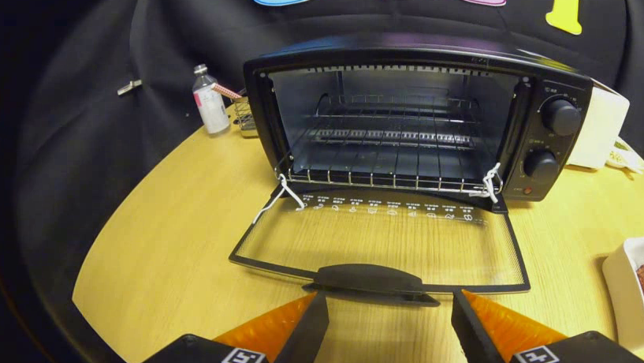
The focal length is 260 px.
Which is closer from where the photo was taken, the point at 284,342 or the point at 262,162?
the point at 284,342

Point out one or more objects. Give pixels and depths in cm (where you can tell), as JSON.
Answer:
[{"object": "toaster oven", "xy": [422, 117], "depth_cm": 36.7}, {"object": "white dish", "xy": [627, 294]}, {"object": "wooden counter", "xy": [193, 255], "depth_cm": 29.7}]

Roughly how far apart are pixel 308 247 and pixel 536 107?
0.278 meters

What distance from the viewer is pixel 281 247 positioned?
28.0 cm

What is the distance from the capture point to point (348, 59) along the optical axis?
7.54 inches

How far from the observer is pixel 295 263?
0.258 meters

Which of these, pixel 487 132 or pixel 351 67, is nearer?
pixel 351 67

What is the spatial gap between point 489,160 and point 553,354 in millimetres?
243

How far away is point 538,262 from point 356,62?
0.285 m

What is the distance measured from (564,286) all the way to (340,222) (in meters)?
0.264

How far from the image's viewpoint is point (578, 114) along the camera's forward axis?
13.5cm

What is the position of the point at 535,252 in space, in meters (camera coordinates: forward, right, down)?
(0.194, 0.220, 0.086)

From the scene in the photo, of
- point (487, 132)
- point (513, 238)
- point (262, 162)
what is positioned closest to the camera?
point (513, 238)

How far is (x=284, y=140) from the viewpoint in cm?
29.4

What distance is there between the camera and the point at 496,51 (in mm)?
159

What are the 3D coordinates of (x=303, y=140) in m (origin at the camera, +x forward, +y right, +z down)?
(0.339, -0.026, -0.062)

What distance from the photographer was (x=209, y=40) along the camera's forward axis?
65.4 centimetres

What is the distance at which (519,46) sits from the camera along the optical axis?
478mm
